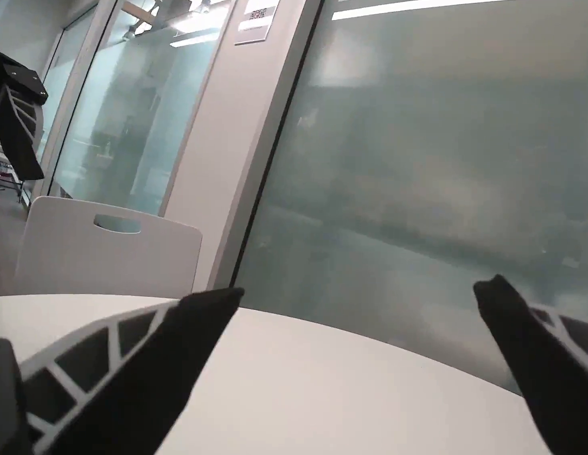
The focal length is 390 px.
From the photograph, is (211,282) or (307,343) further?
(211,282)

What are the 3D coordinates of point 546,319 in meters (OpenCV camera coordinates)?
(0.055, 0.021, 0.079)

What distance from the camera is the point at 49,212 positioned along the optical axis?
36.27 inches

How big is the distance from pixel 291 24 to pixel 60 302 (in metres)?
1.132

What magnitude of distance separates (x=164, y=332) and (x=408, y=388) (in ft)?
1.787

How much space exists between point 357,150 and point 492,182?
0.406 meters

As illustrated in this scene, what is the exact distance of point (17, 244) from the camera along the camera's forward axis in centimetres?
294.9

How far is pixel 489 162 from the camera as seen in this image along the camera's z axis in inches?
31.22

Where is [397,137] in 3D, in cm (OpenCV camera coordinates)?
(26.5, -23.4, 98.5)

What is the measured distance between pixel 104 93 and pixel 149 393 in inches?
136.26

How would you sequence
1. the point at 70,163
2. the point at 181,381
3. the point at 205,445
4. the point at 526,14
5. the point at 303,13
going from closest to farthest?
the point at 181,381 < the point at 205,445 < the point at 526,14 < the point at 303,13 < the point at 70,163

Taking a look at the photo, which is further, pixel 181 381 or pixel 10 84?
pixel 10 84

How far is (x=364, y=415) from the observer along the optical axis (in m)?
0.444

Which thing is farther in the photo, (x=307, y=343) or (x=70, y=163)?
(x=70, y=163)

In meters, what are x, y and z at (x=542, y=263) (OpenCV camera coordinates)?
(0.476, 0.077, 0.687)

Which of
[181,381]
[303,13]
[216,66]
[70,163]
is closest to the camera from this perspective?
[181,381]

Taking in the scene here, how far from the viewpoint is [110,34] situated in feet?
11.271

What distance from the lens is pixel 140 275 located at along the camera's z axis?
1072 millimetres

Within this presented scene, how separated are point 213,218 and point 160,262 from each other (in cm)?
31.3

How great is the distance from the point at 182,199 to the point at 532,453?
1.414 meters

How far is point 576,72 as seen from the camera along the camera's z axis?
676 mm

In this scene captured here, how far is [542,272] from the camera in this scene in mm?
686

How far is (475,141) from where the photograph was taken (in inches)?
32.47
